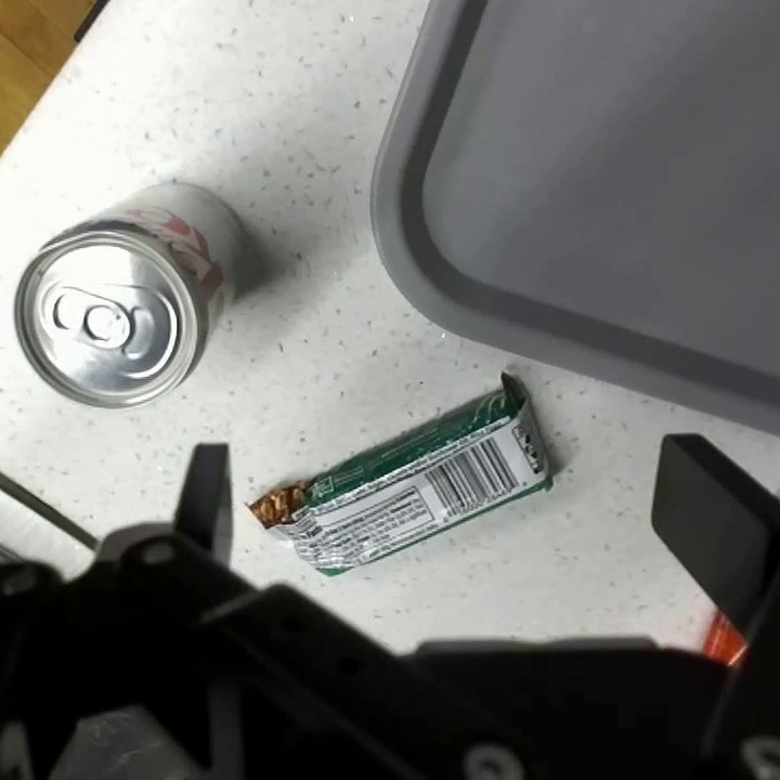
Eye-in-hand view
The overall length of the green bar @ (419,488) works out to 12 cm.
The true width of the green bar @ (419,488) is 4 cm.
